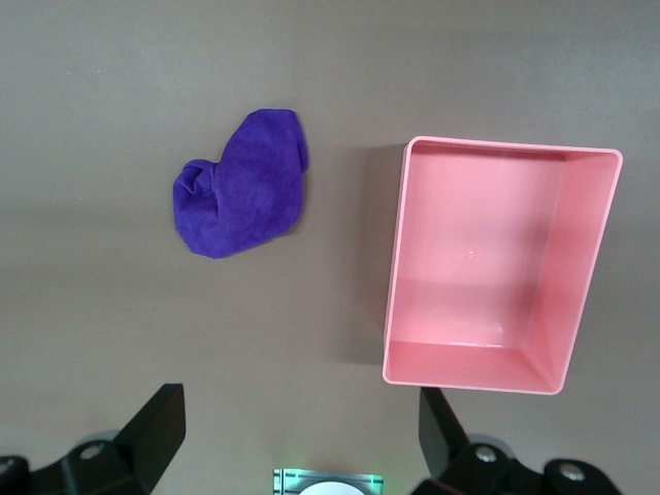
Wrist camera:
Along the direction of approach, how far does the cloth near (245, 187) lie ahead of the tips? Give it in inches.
15.5
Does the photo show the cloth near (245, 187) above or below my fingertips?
above
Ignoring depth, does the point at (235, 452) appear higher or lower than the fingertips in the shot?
lower
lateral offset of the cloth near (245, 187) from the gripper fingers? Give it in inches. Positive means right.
-4.1
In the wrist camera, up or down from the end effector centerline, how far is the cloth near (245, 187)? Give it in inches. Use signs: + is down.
-3.9
